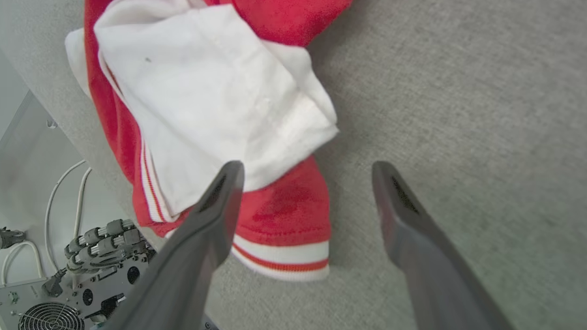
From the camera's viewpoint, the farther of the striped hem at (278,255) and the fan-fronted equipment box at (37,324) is the fan-fronted equipment box.
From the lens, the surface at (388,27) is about 131 millimetres away.
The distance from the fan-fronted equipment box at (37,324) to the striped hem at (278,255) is 639 millimetres.
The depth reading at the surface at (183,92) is 124 millimetres.
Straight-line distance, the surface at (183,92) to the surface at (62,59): 190 millimetres.
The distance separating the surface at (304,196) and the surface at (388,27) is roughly 80 millimetres.
